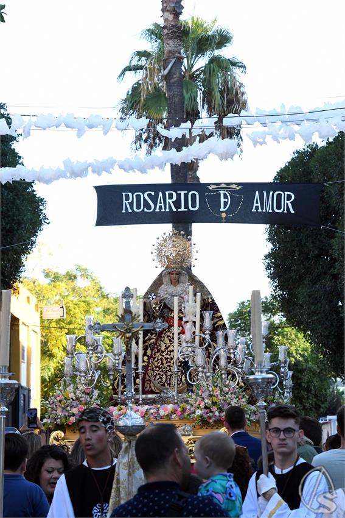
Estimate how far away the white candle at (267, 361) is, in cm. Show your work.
Endpoints: (267, 352), (266, 368)
Real size ≈ 18.2 cm
Size in pixels = √((267 - 266)² + (368 - 352)²) = 16 px
Focal length ≈ 930 px
Depth = focal length · real size / size in pixels = 930 · 18.2 / 16 = 1057.9 cm
